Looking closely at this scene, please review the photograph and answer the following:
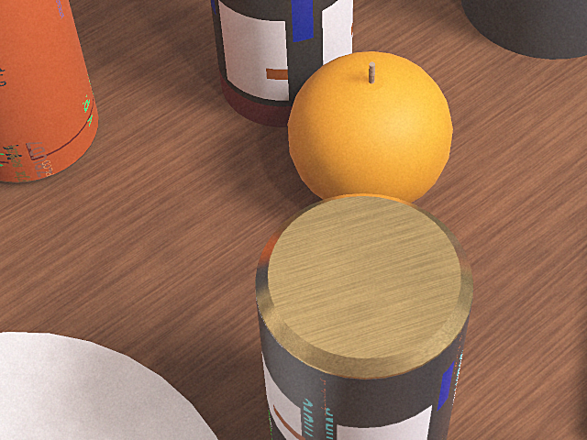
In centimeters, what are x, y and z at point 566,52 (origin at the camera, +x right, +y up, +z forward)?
(13.3, 8.2, 54.8)

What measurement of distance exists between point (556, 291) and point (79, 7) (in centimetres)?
28.4

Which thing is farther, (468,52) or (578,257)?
(468,52)

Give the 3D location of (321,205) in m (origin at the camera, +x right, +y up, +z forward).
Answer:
(0.009, 0.004, 0.352)

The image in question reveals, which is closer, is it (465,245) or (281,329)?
(281,329)

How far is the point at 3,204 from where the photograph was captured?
0.510 metres

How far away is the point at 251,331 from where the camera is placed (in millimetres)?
467

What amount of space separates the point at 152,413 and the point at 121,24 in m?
0.229

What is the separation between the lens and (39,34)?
17.79 inches

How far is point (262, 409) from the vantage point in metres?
0.446

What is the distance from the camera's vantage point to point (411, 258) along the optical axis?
1.115 feet

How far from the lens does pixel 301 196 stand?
50.7cm

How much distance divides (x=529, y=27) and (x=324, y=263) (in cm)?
24.7

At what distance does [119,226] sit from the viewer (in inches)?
19.71

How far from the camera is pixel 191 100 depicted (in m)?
0.543

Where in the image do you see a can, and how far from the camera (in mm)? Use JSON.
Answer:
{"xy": [362, 321], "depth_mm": 328}

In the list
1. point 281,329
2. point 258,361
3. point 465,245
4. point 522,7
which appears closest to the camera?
point 281,329

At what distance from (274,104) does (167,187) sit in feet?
0.205
